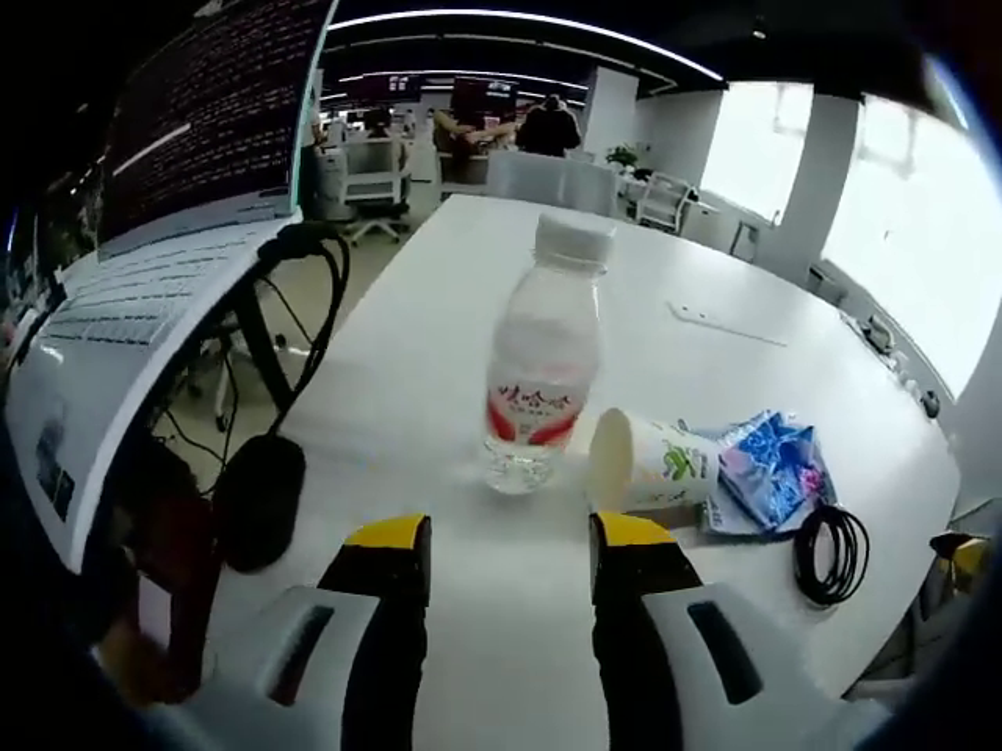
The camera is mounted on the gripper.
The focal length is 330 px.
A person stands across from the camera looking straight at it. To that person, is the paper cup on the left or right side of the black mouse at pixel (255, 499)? left
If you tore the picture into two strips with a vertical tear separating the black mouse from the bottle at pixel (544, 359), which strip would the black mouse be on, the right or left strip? left
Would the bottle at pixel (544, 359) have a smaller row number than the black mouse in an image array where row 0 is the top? yes
